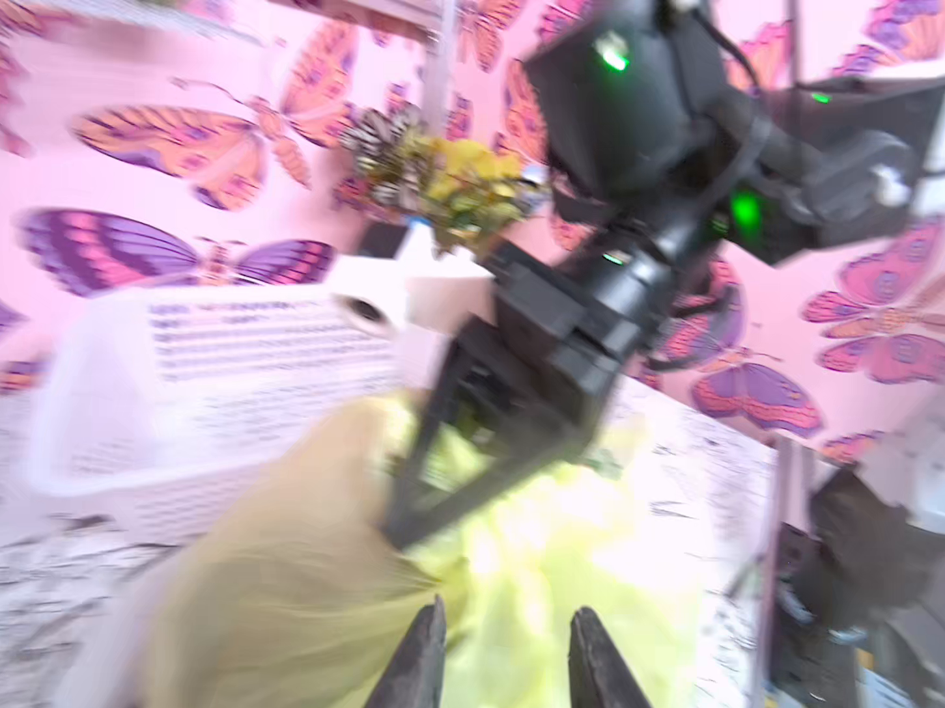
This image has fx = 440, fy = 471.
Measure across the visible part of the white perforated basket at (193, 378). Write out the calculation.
Real size ≈ 31.5 cm
Edge pixels: (42, 496), (320, 285)
Size in the image = √((320 - 42)² + (496 - 285)²) = 349 px
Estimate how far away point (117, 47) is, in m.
0.43
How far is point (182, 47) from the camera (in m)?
0.47
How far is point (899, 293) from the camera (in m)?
0.55
